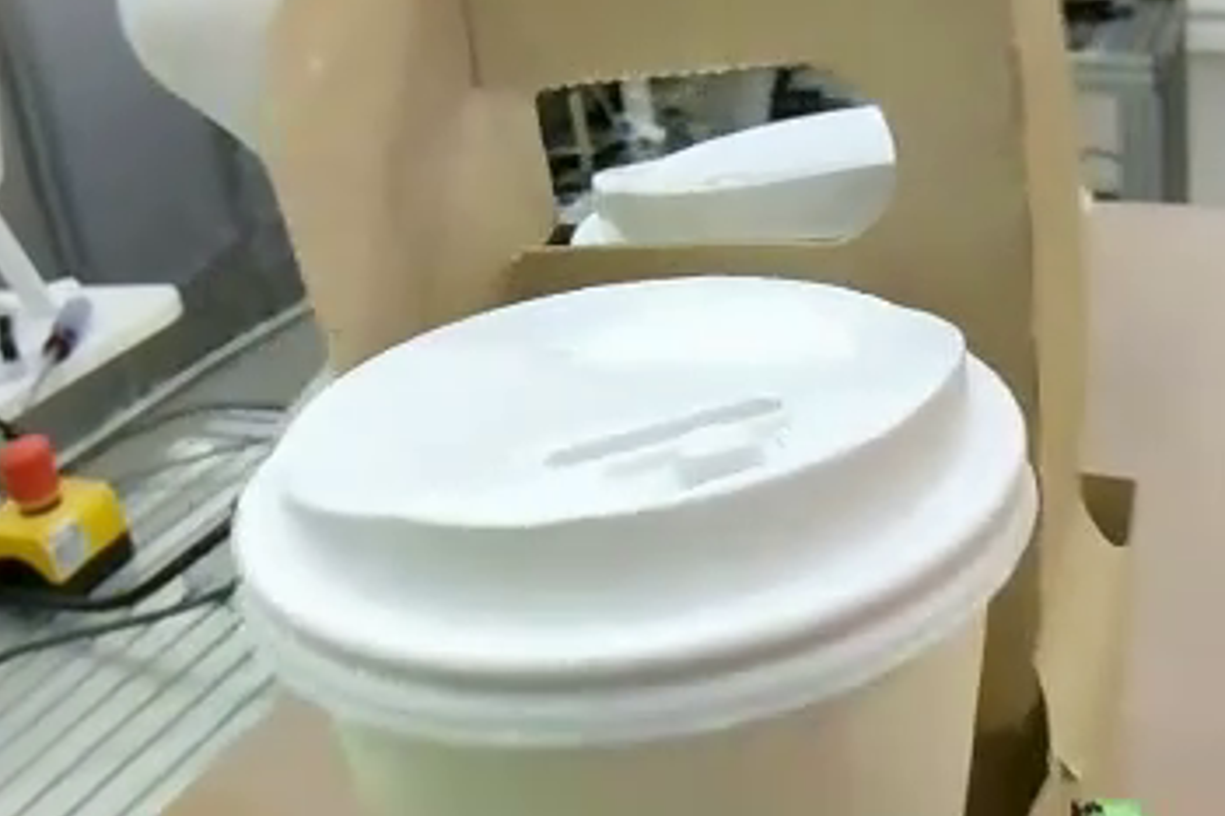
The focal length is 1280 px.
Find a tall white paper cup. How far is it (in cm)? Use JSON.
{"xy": [624, 569], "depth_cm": 10.8}
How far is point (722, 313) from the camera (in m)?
0.14
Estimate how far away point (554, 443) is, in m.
0.12
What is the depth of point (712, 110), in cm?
223.1
